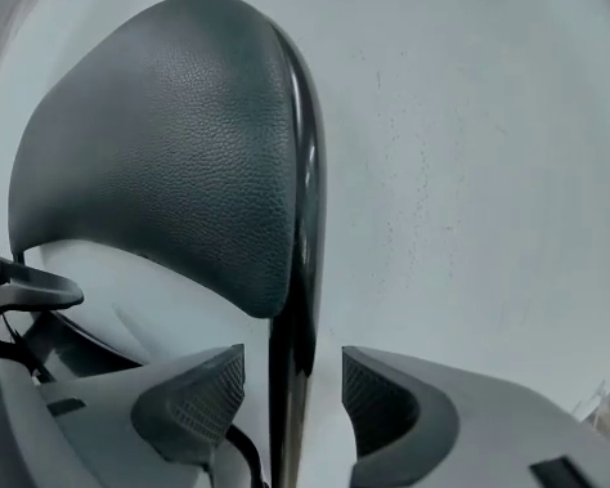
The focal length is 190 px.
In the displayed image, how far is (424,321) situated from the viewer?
123 mm

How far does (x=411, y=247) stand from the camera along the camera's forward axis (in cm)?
11.4

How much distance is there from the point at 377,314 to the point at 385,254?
41 millimetres

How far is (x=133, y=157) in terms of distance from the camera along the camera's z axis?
0.091m

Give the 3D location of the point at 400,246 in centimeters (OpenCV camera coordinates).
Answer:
(5.9, 0.1, 11.4)

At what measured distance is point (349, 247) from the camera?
4.52 inches

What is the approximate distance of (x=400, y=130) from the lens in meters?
0.101

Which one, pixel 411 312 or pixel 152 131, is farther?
pixel 411 312

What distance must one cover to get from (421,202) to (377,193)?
28mm

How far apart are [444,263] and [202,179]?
156 mm

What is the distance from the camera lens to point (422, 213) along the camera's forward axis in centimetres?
10.9

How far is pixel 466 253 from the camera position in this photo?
11.3 centimetres

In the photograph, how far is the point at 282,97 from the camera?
0.088 meters

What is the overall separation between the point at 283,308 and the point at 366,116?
0.117 m

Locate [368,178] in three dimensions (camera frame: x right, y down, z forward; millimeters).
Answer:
(37, -37, 106)

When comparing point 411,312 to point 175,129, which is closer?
point 175,129

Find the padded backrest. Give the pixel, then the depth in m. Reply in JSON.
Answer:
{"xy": [161, 137], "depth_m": 0.091}
